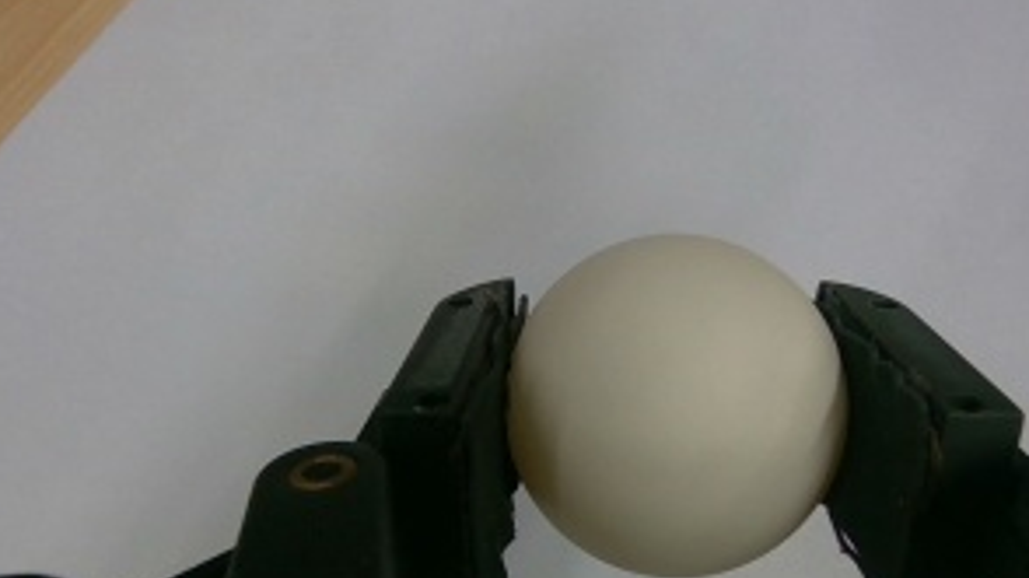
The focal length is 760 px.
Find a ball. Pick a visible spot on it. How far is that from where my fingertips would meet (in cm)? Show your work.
Where the fingertips would meet: at (659, 369), depth ≈ 11.4 cm
Ball: at (673, 380), depth ≈ 7.9 cm
Forward = object depth − fingertip depth = 7.9 − 11.4 = -3.5 cm
Right of the fingertips ≈ -0.1 cm
Down from the fingertips ≈ -0.1 cm
Straight-line distance = √(forward² + right² + down²) = √((-3.5)² + (-0.1)² + (-0.1)²) = 3.5 cm
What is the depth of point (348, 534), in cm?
6.2
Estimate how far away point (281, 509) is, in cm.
6.5
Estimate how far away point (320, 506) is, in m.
0.07
